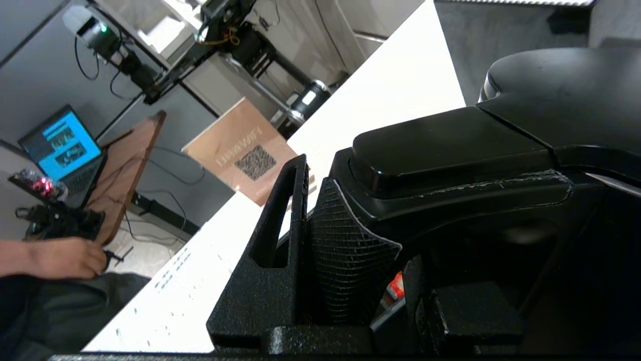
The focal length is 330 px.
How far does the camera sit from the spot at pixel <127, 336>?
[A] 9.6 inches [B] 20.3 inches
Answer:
B
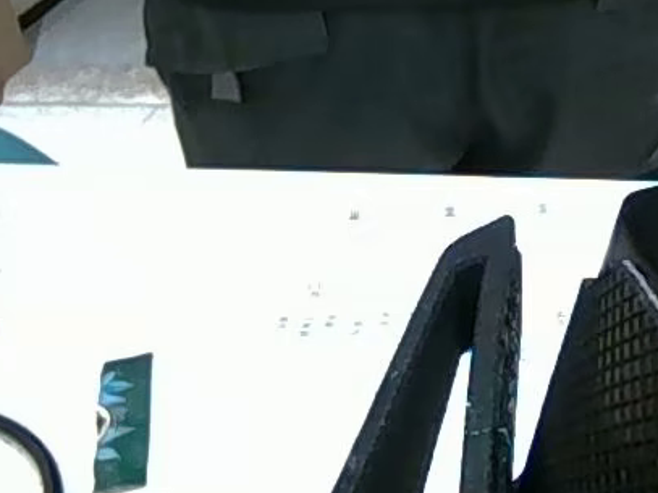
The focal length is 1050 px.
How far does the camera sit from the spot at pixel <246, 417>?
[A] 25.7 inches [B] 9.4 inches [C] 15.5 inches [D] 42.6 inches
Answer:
C
